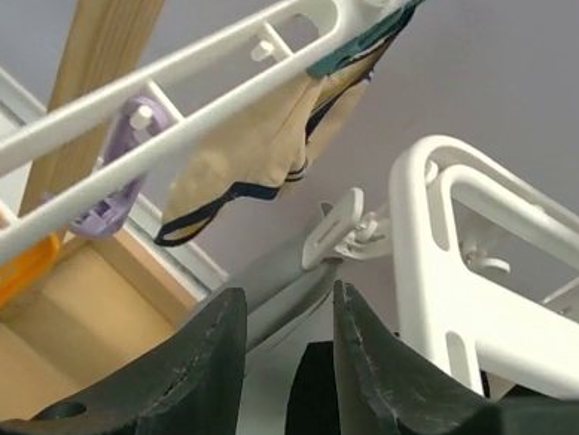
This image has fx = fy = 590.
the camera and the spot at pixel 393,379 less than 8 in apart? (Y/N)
Y.
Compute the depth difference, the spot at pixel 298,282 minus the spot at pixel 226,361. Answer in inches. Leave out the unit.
5
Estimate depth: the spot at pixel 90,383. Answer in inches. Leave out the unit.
22
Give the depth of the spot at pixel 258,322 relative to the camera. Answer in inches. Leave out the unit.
10
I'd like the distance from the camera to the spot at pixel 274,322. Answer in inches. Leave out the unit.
10
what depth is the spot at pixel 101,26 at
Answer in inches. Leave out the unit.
11
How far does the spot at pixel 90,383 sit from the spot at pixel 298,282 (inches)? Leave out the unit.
16
